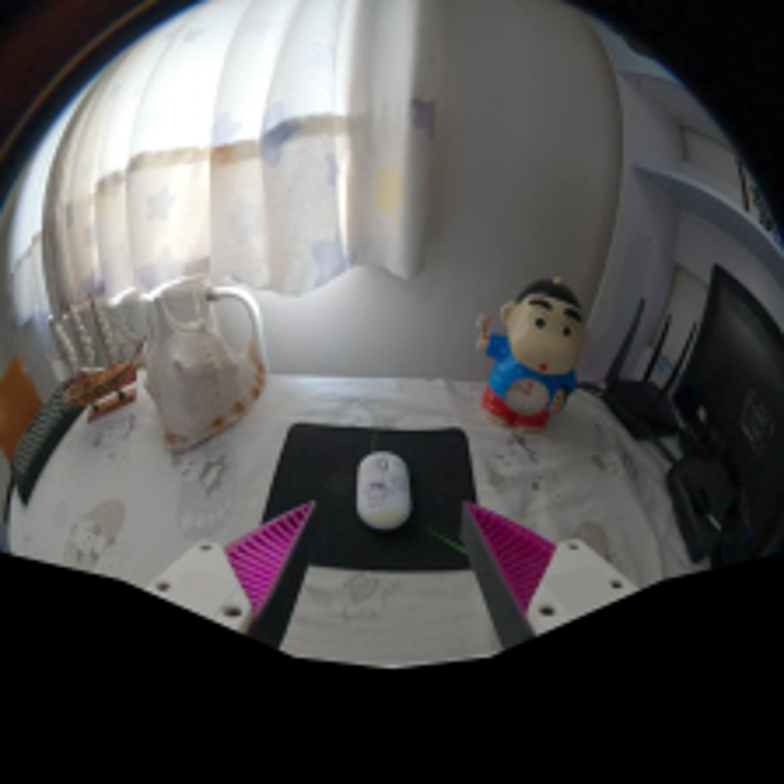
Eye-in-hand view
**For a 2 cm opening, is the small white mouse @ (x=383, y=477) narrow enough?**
no

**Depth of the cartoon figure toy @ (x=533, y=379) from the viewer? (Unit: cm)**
39.2 cm

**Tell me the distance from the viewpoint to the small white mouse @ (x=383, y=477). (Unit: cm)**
33.6 cm

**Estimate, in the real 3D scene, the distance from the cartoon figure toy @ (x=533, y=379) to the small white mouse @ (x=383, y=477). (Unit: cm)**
24.1 cm

